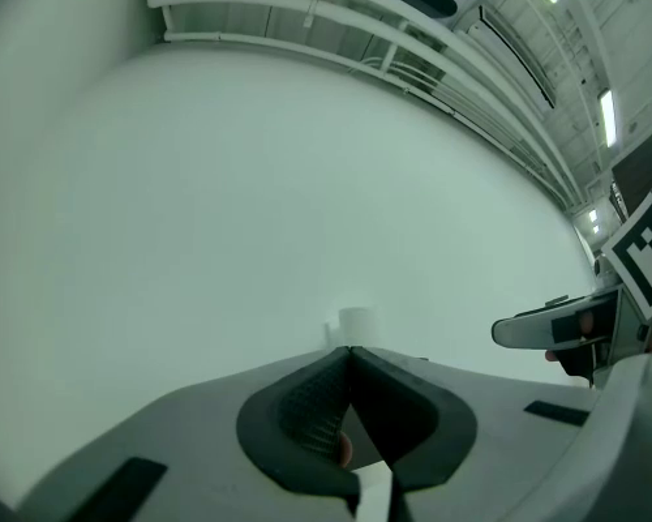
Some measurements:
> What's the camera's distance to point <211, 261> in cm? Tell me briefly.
The z-distance from the camera to point <211, 261> is 33.1 centimeters.
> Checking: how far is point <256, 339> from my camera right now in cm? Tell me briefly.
Looking through the camera, point <256, 339> is about 30.2 centimeters away.
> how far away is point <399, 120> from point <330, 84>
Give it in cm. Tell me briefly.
Straight-line distance, point <330, 84> to point <399, 120>: 40.2 centimeters.
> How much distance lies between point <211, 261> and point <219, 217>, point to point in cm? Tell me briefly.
distance from point <211, 261> to point <219, 217> is roughly 9.4 centimeters
